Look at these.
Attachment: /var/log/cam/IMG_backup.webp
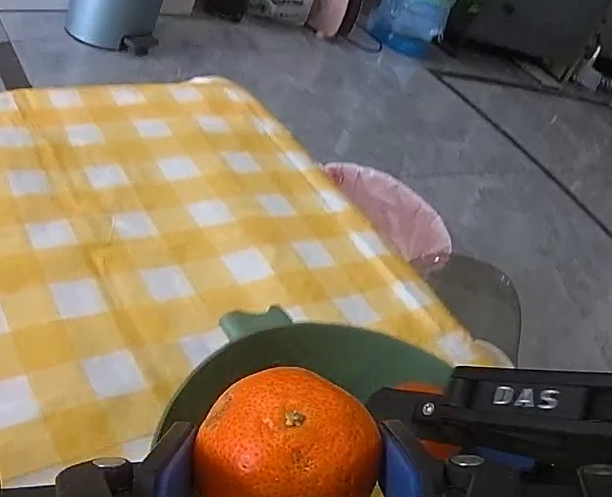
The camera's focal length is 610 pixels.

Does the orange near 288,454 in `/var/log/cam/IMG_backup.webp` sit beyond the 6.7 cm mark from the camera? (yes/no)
Yes.
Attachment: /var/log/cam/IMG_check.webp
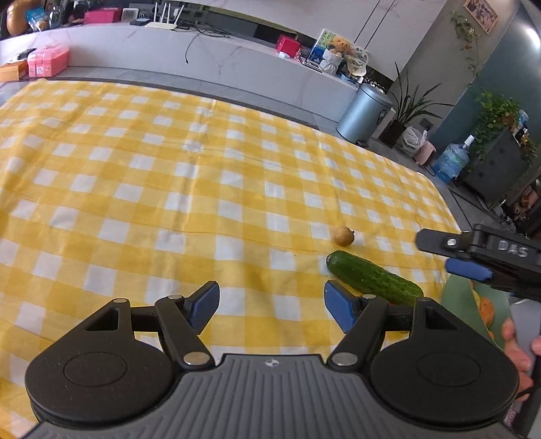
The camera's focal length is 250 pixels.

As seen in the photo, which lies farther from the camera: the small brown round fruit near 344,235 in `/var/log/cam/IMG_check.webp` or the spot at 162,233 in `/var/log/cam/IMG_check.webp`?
The small brown round fruit near 344,235 in `/var/log/cam/IMG_check.webp`.
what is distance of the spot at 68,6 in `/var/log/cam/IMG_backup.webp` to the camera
About 146.0 cm.
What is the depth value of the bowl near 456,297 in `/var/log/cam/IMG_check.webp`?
About 29.7 cm.
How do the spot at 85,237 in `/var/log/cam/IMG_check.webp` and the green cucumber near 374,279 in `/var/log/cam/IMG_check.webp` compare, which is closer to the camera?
The spot at 85,237 in `/var/log/cam/IMG_check.webp`.
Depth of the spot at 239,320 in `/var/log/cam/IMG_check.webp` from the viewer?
About 22.0 cm.
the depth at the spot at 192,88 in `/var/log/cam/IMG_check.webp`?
About 129.0 cm.
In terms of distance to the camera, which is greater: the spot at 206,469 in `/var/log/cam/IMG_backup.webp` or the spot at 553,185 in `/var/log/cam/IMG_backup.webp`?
The spot at 553,185 in `/var/log/cam/IMG_backup.webp`.
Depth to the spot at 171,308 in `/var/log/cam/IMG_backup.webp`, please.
About 36.5 cm.
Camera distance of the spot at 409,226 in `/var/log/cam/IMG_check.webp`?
About 44.6 cm.
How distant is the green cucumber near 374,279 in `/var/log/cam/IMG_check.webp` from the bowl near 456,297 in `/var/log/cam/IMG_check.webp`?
About 16.9 cm.
